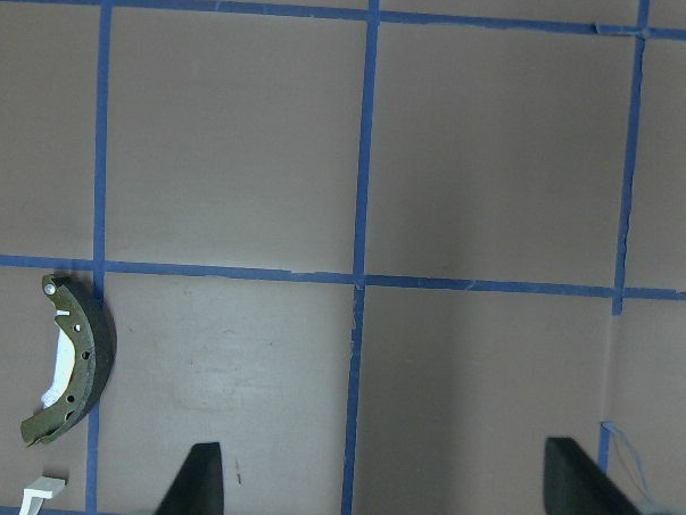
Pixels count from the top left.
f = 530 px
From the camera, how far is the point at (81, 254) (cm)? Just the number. 48
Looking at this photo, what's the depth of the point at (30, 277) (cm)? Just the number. 48
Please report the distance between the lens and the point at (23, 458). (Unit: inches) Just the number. 19
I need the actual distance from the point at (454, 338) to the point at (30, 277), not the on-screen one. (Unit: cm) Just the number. 40
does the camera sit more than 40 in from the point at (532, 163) No.
